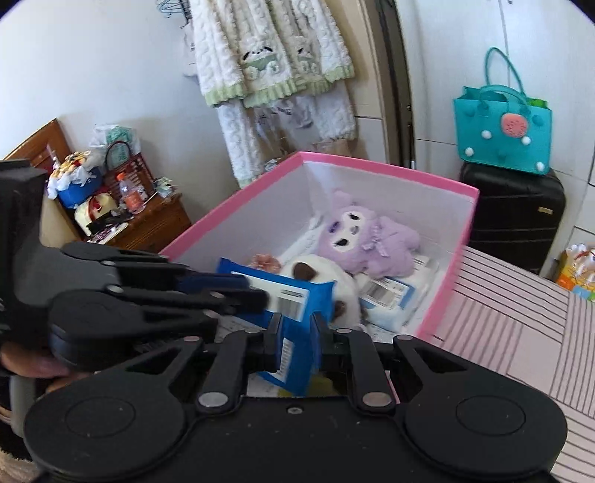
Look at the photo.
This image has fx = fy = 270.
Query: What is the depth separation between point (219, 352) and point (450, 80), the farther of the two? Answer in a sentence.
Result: Point (450, 80) is 57.2 centimeters farther back.
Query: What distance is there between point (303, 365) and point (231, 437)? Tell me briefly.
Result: Close to 12.6 centimeters.
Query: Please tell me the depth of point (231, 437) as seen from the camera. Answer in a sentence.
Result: I'd estimate 4.5 centimeters.
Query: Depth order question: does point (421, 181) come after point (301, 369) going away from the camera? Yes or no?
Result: yes
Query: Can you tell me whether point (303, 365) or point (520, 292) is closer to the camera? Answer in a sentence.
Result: Point (303, 365) is nearer the lens.
